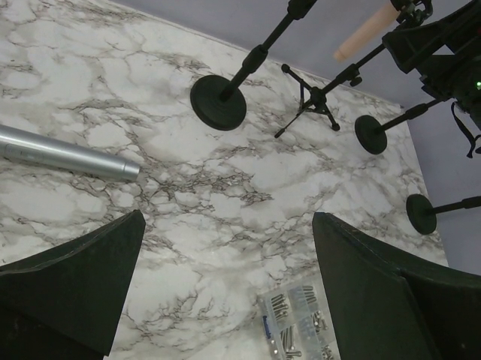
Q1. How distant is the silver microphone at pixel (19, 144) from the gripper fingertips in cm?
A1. Distance is 31.8 centimetres.

